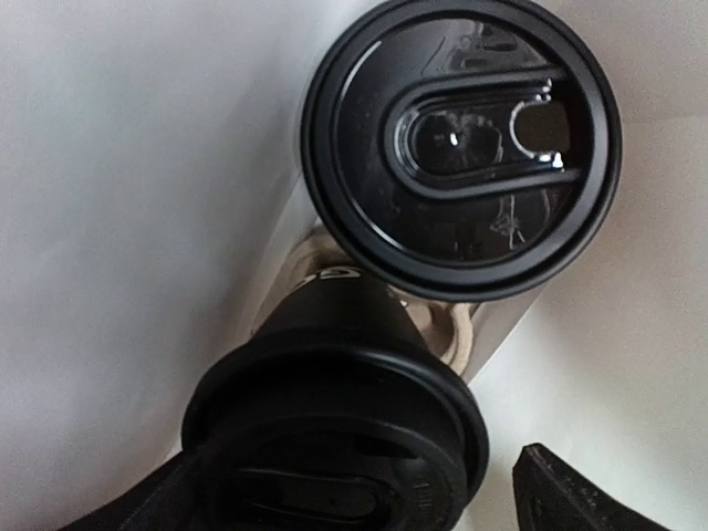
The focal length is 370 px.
* **camera depth of the point at (539, 330) (cm):** 20
* **estimated depth of the point at (563, 285) (cm):** 20
* **the point at (433, 466) range from camera (cm):** 8
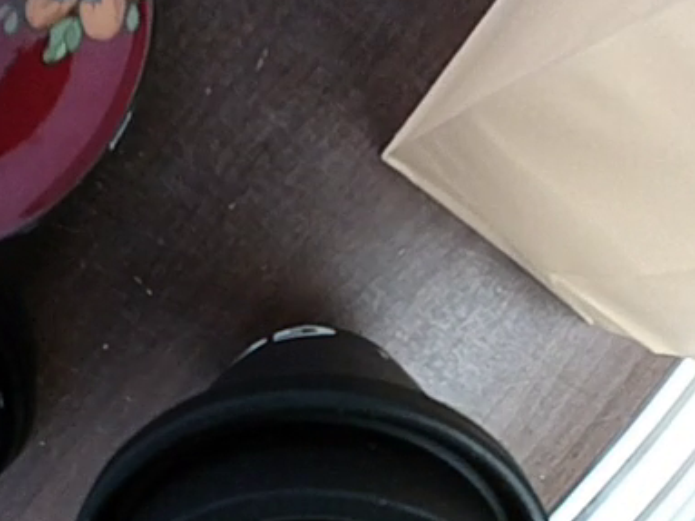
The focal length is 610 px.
* **camera depth of the point at (376, 287) (cm):** 23
* **estimated depth of the point at (0, 158) (cm):** 20
* **the point at (205, 324) range from camera (cm):** 22
